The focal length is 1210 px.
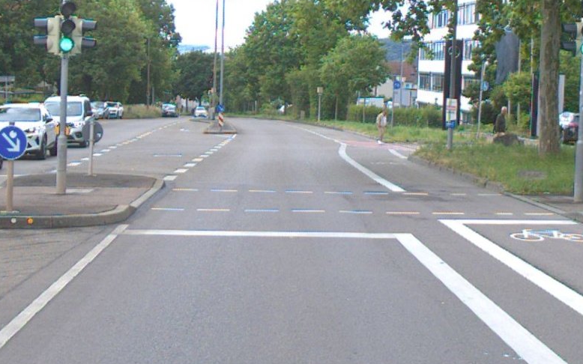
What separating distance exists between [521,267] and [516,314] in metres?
2.86

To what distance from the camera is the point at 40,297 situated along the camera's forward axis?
9613mm

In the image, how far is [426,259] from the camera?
40.4ft

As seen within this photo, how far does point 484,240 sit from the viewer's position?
1427 cm

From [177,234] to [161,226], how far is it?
950 millimetres

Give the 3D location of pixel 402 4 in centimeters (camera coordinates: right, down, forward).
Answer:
(318, -485, 3447)

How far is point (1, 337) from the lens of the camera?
804cm

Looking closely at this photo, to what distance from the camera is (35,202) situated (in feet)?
58.8

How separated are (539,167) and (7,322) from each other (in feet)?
59.5

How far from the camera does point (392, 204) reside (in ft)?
62.7

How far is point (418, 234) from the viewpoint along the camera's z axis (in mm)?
14757

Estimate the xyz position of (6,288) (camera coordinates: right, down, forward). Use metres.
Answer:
(-2.40, 0.85, 10.25)

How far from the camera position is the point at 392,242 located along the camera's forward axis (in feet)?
45.6

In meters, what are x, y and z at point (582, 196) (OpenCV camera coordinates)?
(4.84, 0.23, 20.19)

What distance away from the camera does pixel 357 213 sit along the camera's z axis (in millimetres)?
17379

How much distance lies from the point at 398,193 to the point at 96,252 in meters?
9.62

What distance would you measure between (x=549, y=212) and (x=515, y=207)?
85 centimetres
